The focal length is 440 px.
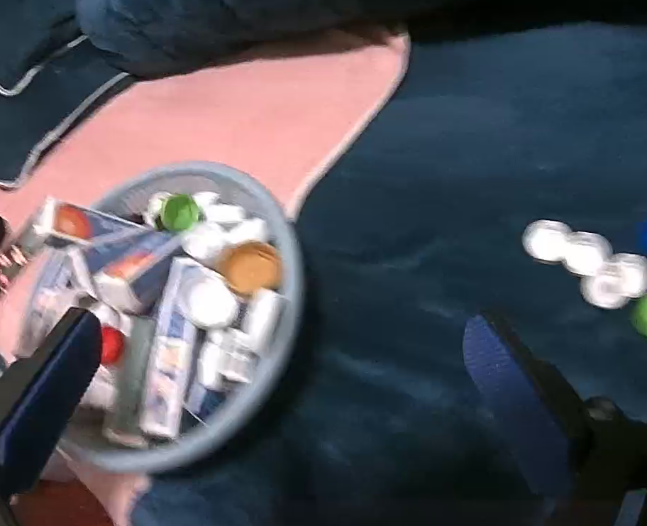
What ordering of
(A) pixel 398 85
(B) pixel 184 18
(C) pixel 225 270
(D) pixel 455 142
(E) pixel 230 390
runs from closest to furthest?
(E) pixel 230 390
(C) pixel 225 270
(D) pixel 455 142
(A) pixel 398 85
(B) pixel 184 18

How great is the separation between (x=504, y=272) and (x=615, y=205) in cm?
11.7

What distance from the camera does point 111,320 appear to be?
28.5 cm

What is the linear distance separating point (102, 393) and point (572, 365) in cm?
31.5

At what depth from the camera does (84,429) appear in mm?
264

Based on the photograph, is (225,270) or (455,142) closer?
(225,270)

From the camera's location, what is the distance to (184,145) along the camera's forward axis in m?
0.520

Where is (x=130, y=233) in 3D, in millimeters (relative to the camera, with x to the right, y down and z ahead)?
(-156, -22, 333)

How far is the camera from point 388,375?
0.967 ft

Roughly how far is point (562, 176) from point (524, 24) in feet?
0.809

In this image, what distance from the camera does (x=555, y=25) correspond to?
42.3 cm

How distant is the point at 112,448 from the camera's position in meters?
0.246

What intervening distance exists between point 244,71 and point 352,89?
19.3 centimetres

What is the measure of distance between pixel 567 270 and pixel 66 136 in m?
0.720

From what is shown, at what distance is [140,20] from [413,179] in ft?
1.623

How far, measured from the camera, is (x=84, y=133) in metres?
0.613

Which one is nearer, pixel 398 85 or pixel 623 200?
pixel 623 200

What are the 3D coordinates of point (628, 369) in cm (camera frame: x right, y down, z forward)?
(19.7, 7.5, 22.8)

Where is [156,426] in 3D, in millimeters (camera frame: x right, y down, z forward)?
(-101, 106, 249)

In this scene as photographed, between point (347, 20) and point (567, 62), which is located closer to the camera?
point (567, 62)

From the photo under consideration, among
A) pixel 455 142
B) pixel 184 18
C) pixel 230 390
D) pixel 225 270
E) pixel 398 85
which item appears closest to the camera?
pixel 230 390

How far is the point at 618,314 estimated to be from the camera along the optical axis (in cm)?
24.9

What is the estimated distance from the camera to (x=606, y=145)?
328 mm
